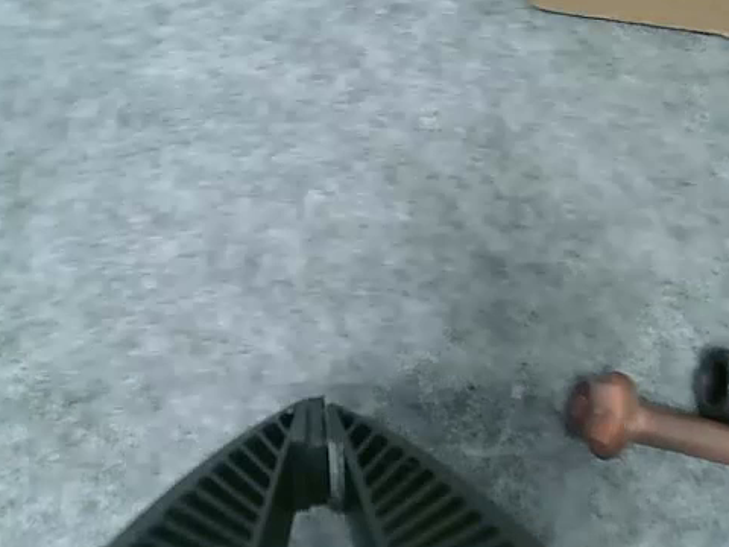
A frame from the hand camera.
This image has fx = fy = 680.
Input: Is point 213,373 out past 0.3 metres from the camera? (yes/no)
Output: No
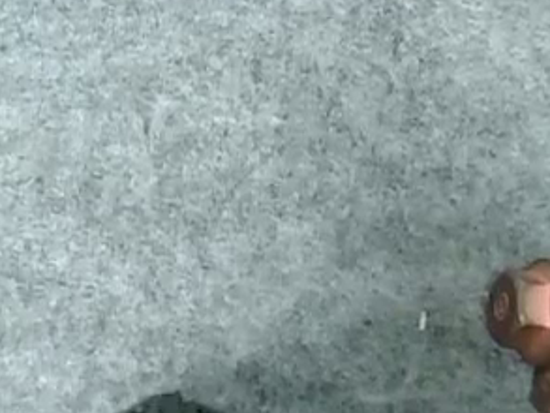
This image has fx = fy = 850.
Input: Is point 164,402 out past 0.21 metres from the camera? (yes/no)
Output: No
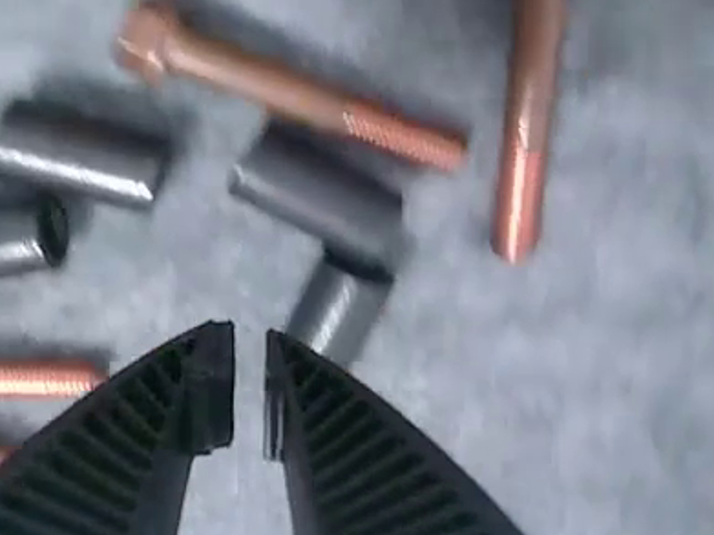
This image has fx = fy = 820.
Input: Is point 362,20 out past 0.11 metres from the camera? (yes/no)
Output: Yes
